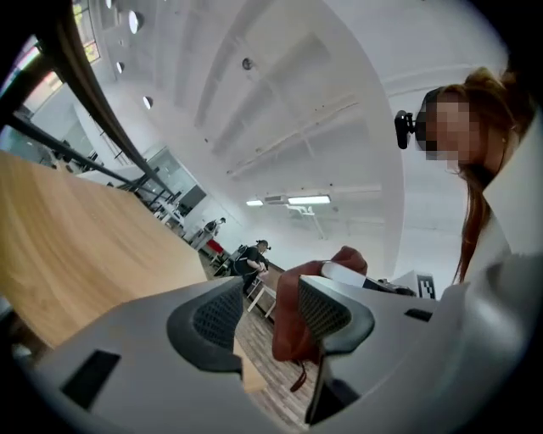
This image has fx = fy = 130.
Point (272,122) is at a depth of 2.68 m.
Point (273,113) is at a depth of 2.46 m.
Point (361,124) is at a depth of 1.61 m.
